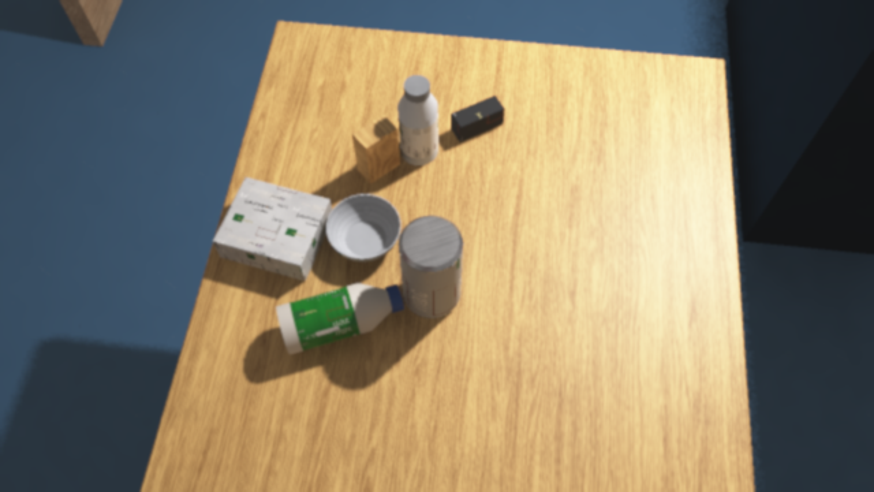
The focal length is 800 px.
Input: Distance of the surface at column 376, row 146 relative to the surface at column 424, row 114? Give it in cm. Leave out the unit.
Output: 7
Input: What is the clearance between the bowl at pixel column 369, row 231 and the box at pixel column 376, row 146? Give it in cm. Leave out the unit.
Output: 4
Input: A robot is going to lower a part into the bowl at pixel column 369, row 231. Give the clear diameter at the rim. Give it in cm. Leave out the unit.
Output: 8
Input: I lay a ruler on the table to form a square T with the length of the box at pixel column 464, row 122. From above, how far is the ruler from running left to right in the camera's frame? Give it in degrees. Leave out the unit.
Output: 63
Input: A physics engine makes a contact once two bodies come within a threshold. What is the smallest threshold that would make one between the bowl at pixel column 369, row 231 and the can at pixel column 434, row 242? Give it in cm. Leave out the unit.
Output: 3
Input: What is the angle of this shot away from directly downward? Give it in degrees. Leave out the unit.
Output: 29
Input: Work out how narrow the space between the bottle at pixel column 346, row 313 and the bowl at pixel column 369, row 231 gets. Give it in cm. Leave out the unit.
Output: 3
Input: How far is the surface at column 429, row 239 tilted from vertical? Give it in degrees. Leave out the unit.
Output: 90
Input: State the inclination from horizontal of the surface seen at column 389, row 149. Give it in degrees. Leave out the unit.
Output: 90
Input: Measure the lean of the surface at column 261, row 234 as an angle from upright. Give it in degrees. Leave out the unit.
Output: 90
